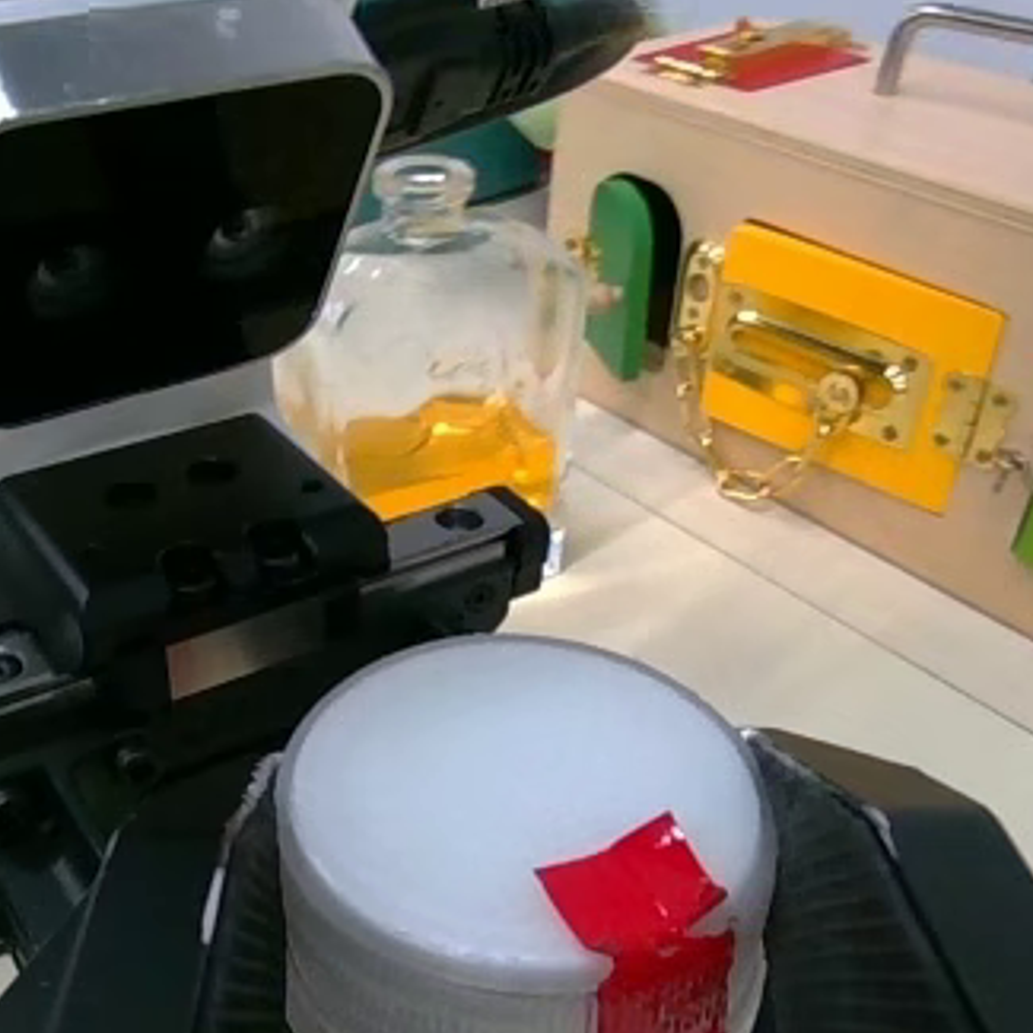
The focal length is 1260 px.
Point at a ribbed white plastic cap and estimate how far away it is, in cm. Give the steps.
Position in the image: (468, 764)
Endpoints: (287, 899), (767, 899)
Size in pixels = 767 - 287 = 480 px
Actual size: about 3.3 cm
Distance from the camera = focal length * actual size / size in pixels = 1260 * 3.3 / 480 = 8.7 cm
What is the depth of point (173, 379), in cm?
13.5
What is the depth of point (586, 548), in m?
0.463
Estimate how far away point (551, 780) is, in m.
0.092
